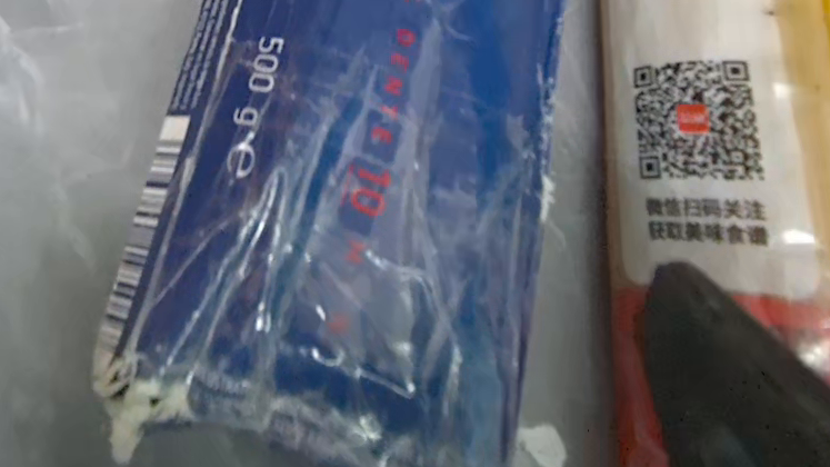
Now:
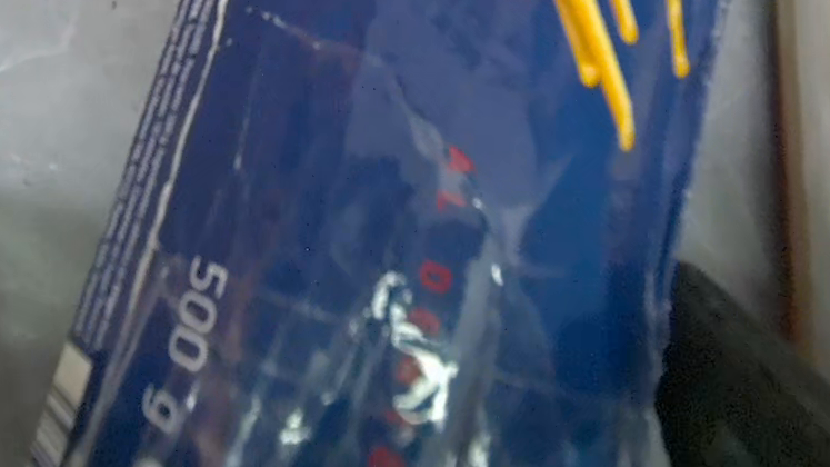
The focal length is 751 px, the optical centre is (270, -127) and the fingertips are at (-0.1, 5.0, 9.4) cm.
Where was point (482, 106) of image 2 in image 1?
out of view
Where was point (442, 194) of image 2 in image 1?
out of view
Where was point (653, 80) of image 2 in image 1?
out of view
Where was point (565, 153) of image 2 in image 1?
out of view
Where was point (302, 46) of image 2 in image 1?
out of view
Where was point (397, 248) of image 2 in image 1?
[384, 21]
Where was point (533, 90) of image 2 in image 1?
out of view
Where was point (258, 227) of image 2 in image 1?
[301, 16]
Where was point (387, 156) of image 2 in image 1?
out of view
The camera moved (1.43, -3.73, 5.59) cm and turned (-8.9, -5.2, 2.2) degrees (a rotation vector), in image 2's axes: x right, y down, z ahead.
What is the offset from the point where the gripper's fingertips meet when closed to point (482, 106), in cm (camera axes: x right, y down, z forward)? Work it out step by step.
Same point in image 1: out of view, so can't triangulate
Depth ≈ 8.4 cm
Right of the camera ≈ 2.4 cm
Down from the camera ≈ 2.4 cm
Offset = (right, down, depth) - fingertips = (2.4, 2.4, 8.4) - (-0.1, 5.0, 9.4) = (2.5, -2.6, -1.0) cm
If I closed now, would that point be between the fingertips? no
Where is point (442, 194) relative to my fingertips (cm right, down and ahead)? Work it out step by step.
Same point in image 1: out of view, so can't triangulate
Depth ≈ 8.0 cm
Right of the camera ≈ 1.9 cm
Down from the camera ≈ 3.2 cm
Offset = (right, down, depth) - fingertips = (1.9, 3.2, 8.0) - (-0.1, 5.0, 9.4) = (2.0, -1.8, -1.4) cm
If I closed now, would that point be between the fingertips? no
